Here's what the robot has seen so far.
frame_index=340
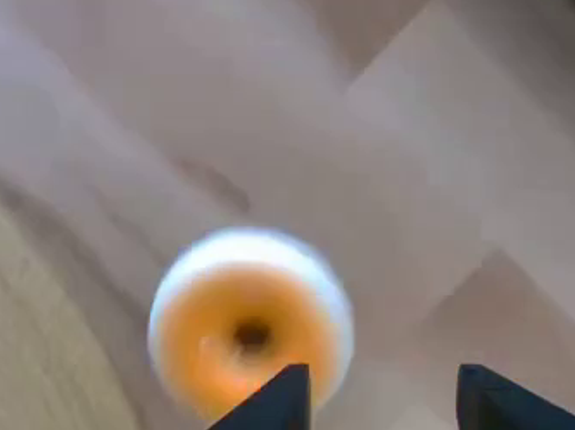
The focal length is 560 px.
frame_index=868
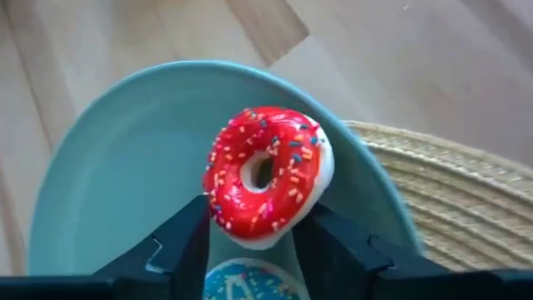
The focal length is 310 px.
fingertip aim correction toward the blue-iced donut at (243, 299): left: 0.2 in, down: 1.0 in
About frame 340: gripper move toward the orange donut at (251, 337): left: 1.2 in, up: 0.1 in, forward: 0.9 in
